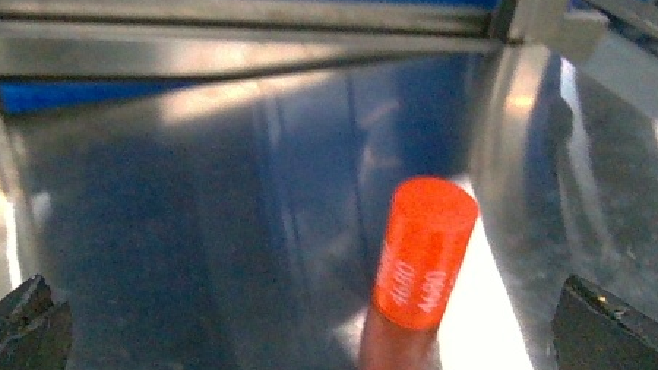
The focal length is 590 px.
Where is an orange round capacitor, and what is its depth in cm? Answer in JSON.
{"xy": [435, 214], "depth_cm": 31.8}
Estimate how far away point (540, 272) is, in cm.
40.0
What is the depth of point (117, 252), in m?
0.412
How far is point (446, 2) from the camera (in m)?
0.731
